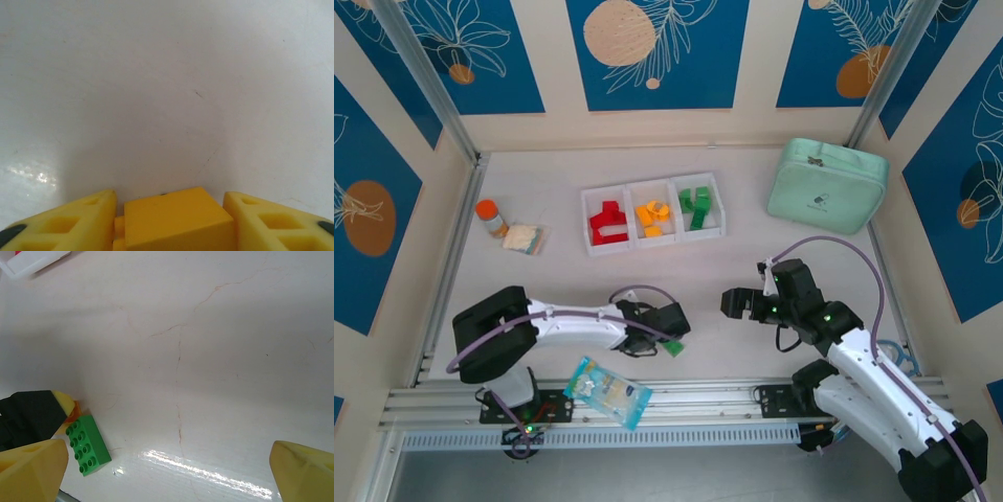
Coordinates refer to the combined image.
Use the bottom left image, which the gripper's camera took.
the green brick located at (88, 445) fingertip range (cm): 17.4
